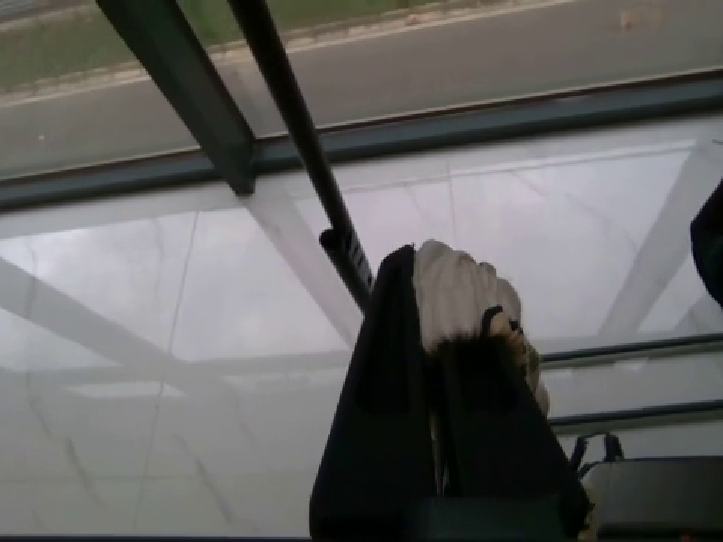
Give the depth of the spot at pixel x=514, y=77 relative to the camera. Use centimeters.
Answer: 117.0 cm
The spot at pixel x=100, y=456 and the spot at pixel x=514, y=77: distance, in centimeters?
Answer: 127.3 cm
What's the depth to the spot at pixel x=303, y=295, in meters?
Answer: 1.151 m
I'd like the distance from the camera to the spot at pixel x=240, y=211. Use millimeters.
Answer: 1258 mm
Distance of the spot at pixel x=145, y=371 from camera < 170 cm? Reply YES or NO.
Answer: YES
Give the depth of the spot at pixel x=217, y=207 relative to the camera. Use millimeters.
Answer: 1273 mm
